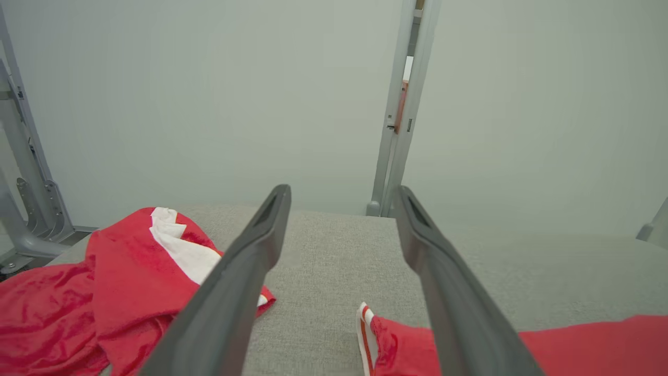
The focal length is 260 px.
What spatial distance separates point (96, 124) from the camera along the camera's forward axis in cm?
68.5

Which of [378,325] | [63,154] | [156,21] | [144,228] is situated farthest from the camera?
[63,154]

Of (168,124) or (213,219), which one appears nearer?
(213,219)

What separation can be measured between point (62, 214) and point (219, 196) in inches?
20.68

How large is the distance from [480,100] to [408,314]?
1.991 feet

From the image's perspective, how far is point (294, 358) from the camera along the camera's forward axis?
22.3cm

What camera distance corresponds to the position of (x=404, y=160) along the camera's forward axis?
0.733 m

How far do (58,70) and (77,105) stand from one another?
93 millimetres

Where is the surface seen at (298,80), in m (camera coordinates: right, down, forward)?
(-0.088, -0.253, 0.651)

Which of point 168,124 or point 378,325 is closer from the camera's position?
point 378,325

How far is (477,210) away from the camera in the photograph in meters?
0.798

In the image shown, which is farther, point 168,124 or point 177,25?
point 168,124

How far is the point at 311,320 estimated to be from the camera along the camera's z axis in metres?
0.258

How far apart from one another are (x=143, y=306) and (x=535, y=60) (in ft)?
2.897

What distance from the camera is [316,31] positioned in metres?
0.607

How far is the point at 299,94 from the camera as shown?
665 mm

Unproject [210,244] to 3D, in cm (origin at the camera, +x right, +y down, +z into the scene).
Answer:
(-15.5, 8.2, 32.1)

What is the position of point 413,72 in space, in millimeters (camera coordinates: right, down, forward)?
(201, -269, 640)

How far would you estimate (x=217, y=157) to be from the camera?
2.399ft

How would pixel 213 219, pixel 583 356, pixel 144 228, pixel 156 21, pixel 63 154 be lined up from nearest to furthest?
pixel 583 356 → pixel 144 228 → pixel 213 219 → pixel 156 21 → pixel 63 154

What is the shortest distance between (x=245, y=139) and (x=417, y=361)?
654mm

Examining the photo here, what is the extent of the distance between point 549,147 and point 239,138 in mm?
877

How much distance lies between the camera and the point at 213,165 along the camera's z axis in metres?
0.742
